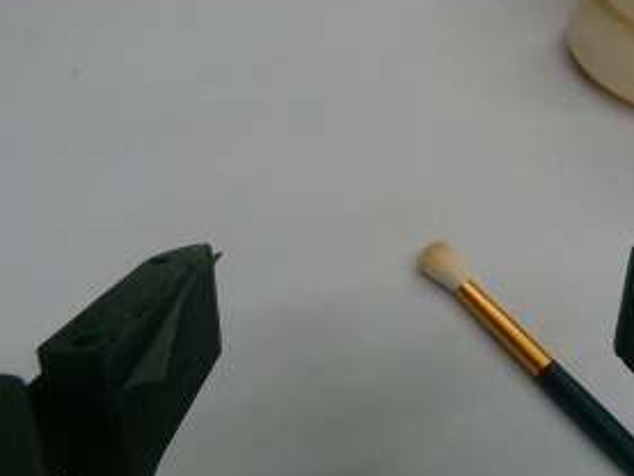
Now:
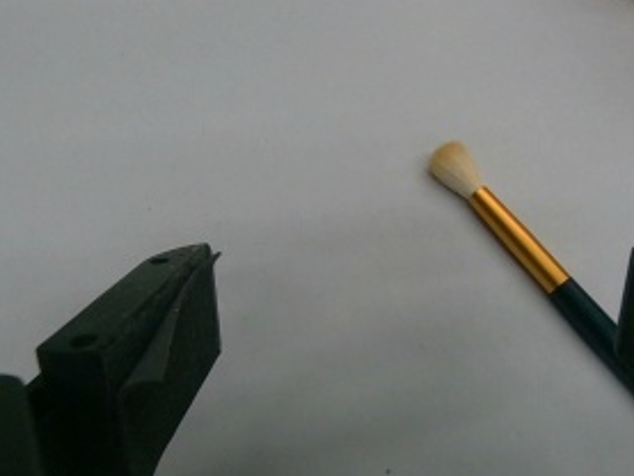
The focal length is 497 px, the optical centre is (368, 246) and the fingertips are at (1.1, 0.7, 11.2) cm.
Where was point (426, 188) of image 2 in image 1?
[416, 284]
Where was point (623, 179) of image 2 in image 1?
[598, 262]
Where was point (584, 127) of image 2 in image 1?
[559, 216]
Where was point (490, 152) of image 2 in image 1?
[474, 249]
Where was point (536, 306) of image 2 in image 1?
[524, 389]
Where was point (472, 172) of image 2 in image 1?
[457, 268]
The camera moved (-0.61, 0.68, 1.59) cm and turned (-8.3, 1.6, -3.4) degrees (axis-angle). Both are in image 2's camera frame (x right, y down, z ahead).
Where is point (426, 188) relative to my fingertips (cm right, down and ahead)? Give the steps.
Same point in image 1: (416, 284)
Lens distortion: small
Without the rotation = (416, 284) rotated by (8.3, -1.6, 3.4) degrees = (402, 214)
Disparity in y = 214 − 188 = 26 px
Pixels from centre = 214 − 246 = -32 px
Depth = (focal length × move down − pixels from centre × move ahead) / disparity = (497 × 0.68 − (-32) × 1.59) / 26 = (337.96 − (-50.88)) / 26 = 388.84 / 26 = 15.0 cm
Right of the camera = (x − centre x) × depth / focal length = (426 − 368) × 15.0 / 497 = 1.8 cm
Down from the camera = (y − centre y) × depth / focal length = (188 − 246) × 15.0 / 497 = -1.8 cm
Offset = (right, down, depth) − fingertips = (1.8, -1.8, 15.0) − (1.1, 0.7, 11.2) = (0.7, -2.5, 3.8) cm
Between the fingers? no
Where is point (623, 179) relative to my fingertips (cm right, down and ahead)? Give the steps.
Same point in image 1: (598, 262)
Lens distortion: small
Without the rotation = (598, 262) rotated by (8.3, -1.6, 3.4) degrees = (583, 203)
Disparity in x = 583 − 623 = -40 px
Pixels from centre = 583 − 368 = 215 px
Depth = (focal length × move right − pixels from centre × move ahead) / disparity = (497 × (-0.61) − 215 × 1.59) / (-40) = (-303.17 − 341.85) / (-40) = -645.02 / (-40) = 16.1 cm
Right of the camera = (x − centre x) × depth / focal length = (623 − 368) × 16.1 / 497 = 8.3 cm
Down from the camera = (y − centre y) × depth / focal length = (179 − 246) × 16.1 / 497 = -2.2 cm
Offset = (right, down, depth) − fingertips = (8.3, -2.2, 16.1) − (1.1, 0.7, 11.2) = (7.2, -2.9, 4.9) cm
Between the fingers? no
